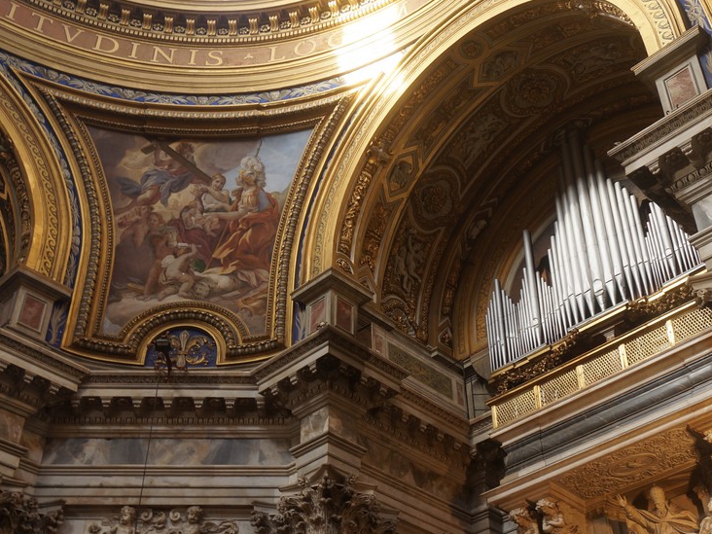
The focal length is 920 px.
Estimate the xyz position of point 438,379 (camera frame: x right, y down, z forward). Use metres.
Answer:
(1.22, 1.67, 13.48)

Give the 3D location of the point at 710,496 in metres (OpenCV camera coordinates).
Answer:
(4.06, 2.62, 10.23)

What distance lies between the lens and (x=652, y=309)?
1134cm

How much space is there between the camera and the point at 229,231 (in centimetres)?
1418

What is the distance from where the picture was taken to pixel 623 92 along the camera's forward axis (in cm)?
1403

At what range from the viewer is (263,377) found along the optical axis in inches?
470

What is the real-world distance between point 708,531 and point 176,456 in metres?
6.49

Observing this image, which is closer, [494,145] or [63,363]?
[63,363]

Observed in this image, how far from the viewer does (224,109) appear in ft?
49.1

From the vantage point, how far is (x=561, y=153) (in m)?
14.2

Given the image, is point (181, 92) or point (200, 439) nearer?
point (200, 439)

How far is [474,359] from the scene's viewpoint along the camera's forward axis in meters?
14.1

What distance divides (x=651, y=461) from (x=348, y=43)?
8364 mm

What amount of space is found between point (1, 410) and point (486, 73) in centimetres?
830

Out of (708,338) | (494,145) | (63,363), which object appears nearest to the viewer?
(708,338)

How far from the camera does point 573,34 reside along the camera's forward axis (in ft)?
43.6

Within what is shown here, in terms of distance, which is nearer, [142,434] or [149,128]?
[142,434]

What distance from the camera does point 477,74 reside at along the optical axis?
45.9 feet

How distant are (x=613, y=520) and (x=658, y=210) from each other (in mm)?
4083

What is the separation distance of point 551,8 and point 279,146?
15.4 ft

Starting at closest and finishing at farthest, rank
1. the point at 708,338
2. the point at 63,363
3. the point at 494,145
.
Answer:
the point at 708,338 → the point at 63,363 → the point at 494,145

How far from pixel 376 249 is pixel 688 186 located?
243 inches

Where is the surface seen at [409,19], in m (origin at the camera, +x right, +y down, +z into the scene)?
(0.84, -3.89, 14.64)
